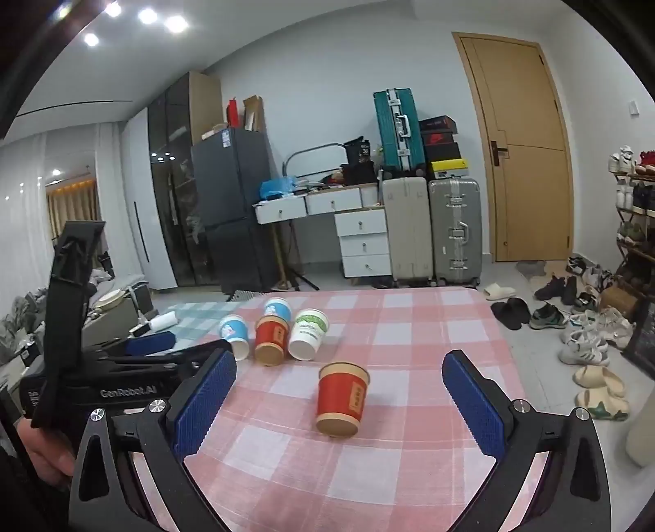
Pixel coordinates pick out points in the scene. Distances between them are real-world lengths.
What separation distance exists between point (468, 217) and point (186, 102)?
3.140 meters

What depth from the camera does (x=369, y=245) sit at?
1.944 metres

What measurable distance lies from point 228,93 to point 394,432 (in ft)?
11.198

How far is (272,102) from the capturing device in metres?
2.104

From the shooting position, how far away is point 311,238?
2530 mm

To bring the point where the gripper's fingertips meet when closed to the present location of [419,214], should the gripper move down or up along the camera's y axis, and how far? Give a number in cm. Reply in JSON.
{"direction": "up", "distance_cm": 52.4}

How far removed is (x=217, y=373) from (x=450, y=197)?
181.5cm

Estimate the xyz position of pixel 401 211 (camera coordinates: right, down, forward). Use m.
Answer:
(0.468, -0.518, 1.747)

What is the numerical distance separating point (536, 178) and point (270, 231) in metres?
2.602

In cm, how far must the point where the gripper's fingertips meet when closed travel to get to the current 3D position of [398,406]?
27.4

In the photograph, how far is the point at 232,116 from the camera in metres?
2.115

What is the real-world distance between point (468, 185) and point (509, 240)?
866 millimetres

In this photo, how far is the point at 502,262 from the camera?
80.91 inches

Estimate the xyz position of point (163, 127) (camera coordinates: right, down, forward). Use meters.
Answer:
(-2.177, -1.927, 2.110)

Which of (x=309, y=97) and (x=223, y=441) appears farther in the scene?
(x=309, y=97)

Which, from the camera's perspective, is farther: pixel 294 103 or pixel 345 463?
pixel 294 103

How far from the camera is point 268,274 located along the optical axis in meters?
2.233

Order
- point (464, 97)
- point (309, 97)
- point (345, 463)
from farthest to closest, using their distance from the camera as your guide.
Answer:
point (309, 97) → point (464, 97) → point (345, 463)

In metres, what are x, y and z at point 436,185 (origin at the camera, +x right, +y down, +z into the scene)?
(0.699, -0.680, 1.586)

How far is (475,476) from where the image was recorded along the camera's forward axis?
0.660 feet

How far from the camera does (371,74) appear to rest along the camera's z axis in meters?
1.763

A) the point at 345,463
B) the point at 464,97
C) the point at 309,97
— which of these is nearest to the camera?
the point at 345,463

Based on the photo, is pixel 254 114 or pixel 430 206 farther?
pixel 254 114

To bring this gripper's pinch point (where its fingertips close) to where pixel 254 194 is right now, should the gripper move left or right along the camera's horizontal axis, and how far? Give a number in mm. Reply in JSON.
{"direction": "left", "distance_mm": 752}

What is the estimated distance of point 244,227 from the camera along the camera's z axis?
201.5 cm

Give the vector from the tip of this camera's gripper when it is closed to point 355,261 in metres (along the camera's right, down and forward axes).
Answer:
(0.142, -0.204, 1.890)

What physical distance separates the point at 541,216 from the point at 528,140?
75.1 cm
